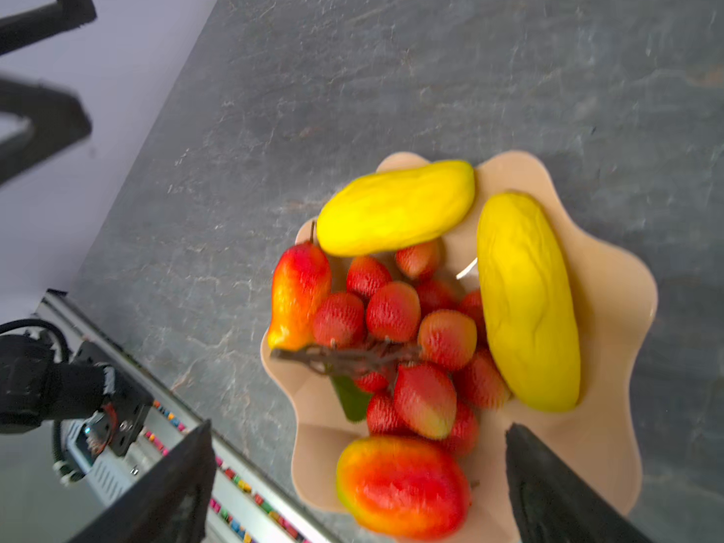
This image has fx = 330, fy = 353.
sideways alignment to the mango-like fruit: Right: 2.4cm.
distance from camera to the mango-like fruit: 17.6cm.
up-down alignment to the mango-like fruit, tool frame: Down: 9.4cm.
